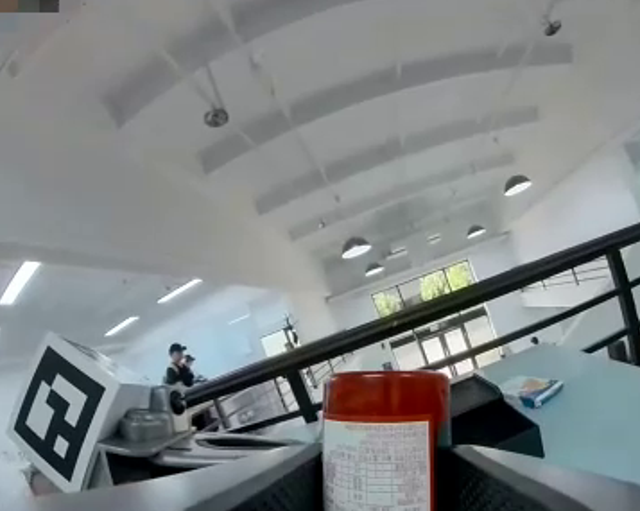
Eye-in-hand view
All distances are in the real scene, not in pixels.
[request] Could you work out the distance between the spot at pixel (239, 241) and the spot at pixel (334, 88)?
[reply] Best guess: 258.9 centimeters.
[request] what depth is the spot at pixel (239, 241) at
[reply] Roughly 448.0 centimeters from the viewpoint.
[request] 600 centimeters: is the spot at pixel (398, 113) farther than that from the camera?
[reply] No.
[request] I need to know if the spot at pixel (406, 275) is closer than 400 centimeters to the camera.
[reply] No.
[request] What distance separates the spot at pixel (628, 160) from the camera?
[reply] Depth: 241.1 centimeters.
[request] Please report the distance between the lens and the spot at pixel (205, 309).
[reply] The spot at pixel (205, 309) sits about 545.5 centimeters away.
